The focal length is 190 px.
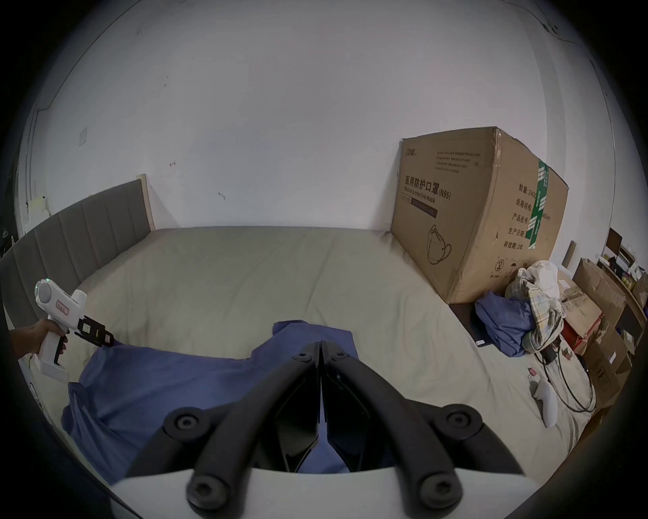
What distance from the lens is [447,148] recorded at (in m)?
0.46

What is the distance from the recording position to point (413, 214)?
2.417 ft

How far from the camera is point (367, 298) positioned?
0.50 meters

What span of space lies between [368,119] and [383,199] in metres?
0.42

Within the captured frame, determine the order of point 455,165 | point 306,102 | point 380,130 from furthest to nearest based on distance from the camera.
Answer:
point 380,130, point 306,102, point 455,165

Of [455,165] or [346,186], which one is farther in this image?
[346,186]

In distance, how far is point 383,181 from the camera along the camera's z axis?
2.956 ft

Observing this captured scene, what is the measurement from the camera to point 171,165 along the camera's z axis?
790 mm

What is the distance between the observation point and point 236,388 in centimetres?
24.3

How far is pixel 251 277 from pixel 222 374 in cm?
32.2

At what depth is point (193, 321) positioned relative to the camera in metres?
0.37

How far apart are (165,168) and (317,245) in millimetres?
1036

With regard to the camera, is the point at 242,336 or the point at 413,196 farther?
the point at 413,196

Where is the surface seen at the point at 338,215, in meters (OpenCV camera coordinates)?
(0.076, -0.234, 0.985)

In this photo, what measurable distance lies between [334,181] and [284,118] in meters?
0.41

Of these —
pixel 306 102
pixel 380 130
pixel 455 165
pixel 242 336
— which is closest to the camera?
pixel 242 336

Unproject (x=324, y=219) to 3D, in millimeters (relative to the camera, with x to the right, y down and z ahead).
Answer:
(1, -212, 993)

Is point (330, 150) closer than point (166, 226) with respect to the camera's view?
Yes

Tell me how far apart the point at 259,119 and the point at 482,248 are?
103.5 cm

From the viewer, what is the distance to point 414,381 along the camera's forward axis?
0.923 ft

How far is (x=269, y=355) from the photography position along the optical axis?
30.6cm

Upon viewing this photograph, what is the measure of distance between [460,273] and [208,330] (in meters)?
0.65

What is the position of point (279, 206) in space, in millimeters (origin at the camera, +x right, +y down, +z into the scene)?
(-230, -275, 954)
